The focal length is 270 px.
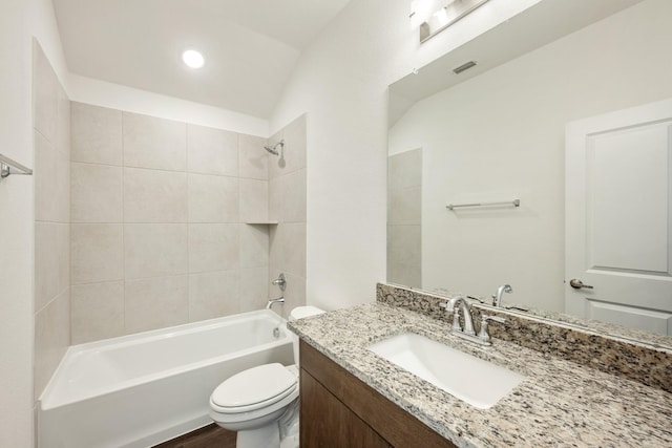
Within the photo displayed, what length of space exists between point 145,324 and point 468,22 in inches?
106

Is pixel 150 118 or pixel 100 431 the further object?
pixel 150 118

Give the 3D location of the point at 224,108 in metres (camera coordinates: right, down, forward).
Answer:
(-0.98, -1.01, 2.33)

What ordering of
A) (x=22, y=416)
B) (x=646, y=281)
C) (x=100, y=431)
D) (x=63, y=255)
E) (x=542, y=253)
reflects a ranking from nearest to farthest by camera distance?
(x=646, y=281)
(x=542, y=253)
(x=22, y=416)
(x=100, y=431)
(x=63, y=255)

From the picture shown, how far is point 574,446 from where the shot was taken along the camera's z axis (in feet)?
1.51

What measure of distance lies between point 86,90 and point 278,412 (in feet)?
7.95

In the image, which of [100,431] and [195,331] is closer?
[100,431]

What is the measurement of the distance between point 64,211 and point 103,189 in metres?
0.28

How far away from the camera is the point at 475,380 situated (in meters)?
0.83

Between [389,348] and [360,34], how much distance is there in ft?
5.28

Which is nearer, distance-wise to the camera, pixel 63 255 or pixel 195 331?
pixel 63 255

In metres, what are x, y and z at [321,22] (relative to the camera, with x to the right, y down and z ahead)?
(-0.09, -1.33, 1.76)

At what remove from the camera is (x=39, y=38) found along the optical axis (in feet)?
4.16

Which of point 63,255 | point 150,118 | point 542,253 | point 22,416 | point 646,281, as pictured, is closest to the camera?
point 646,281

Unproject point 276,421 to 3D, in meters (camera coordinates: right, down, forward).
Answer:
(-0.32, 1.05, 1.42)

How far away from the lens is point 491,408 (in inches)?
22.3

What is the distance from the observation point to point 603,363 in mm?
707

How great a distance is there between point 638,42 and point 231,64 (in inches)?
87.1

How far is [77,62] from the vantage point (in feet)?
5.74

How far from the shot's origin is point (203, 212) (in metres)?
2.25

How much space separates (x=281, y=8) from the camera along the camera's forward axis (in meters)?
1.68

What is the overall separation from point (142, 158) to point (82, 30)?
0.80 metres

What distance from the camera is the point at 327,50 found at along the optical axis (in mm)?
1759
